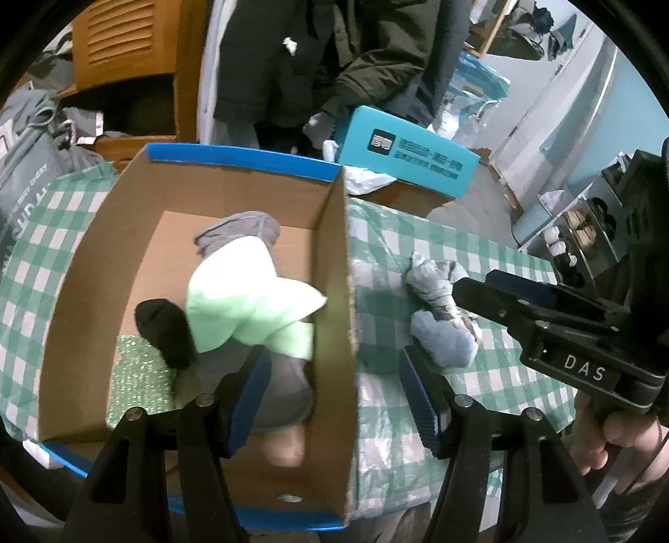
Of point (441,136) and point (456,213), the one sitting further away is point (456,213).
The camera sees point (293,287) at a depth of 8.2 in.
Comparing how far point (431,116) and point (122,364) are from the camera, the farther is point (431,116).
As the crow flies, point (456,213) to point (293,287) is 45.3 in.
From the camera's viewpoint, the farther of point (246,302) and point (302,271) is point (302,271).
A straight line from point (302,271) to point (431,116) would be 18.0 in long.
